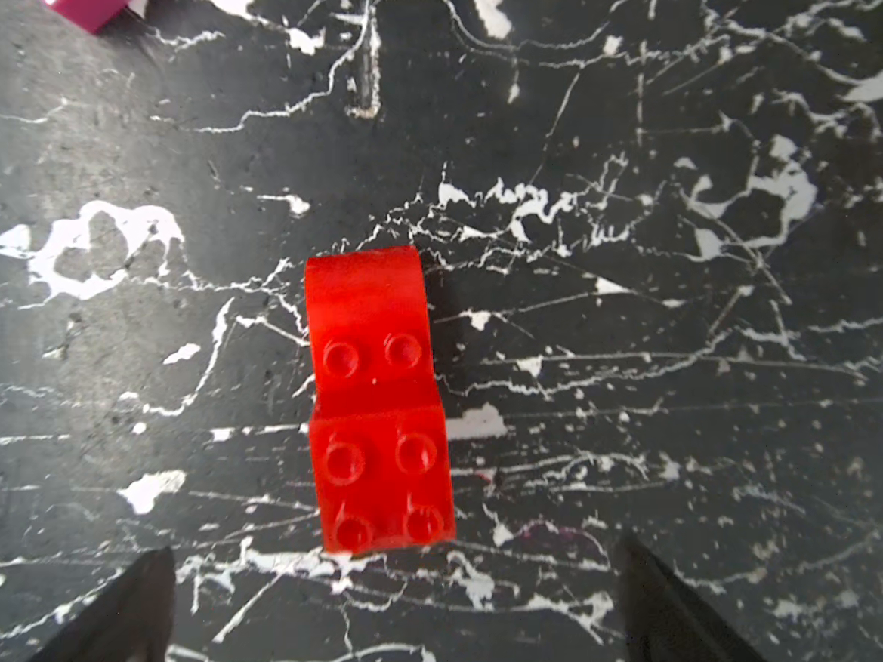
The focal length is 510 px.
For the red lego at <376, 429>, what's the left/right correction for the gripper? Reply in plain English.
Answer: Roughly 0.6 cm to the left for the red lego at <376, 429>.
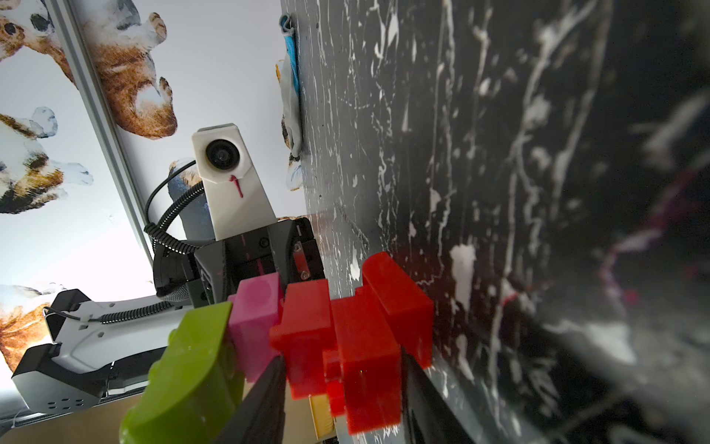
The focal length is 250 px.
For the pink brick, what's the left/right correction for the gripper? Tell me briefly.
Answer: Roughly 3.9 cm to the left for the pink brick.
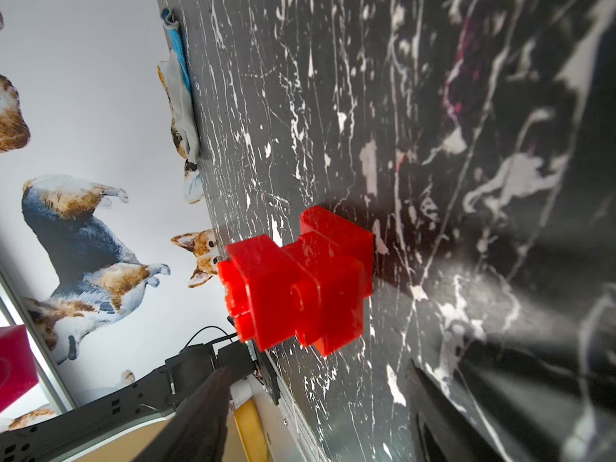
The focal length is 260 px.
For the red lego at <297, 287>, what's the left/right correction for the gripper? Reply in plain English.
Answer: Roughly 0.9 cm to the left for the red lego at <297, 287>.
